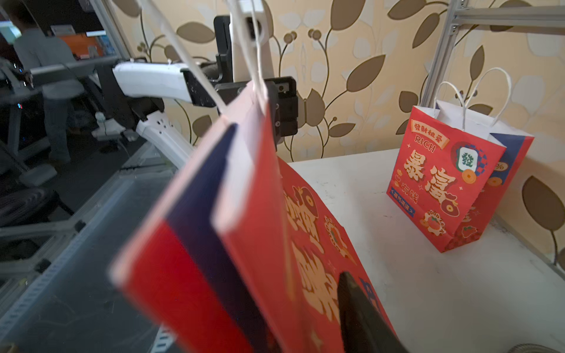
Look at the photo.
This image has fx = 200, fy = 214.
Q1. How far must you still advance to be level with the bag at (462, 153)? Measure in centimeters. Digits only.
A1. 28.9

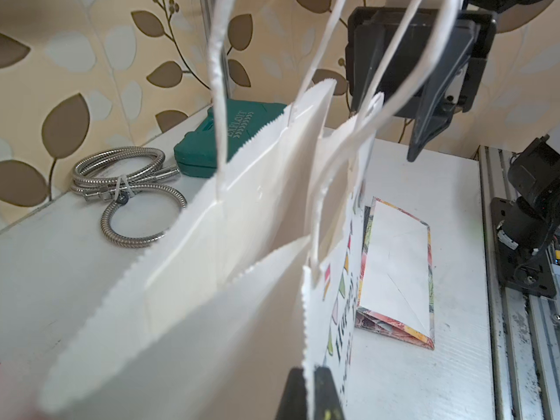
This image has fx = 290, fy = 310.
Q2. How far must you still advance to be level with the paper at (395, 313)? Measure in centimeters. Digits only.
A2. 21.7

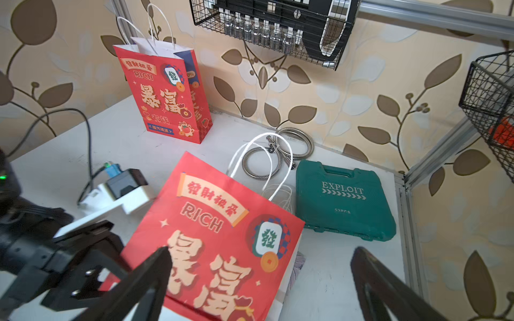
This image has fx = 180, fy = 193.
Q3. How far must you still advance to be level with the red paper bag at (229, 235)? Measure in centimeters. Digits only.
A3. 12.2

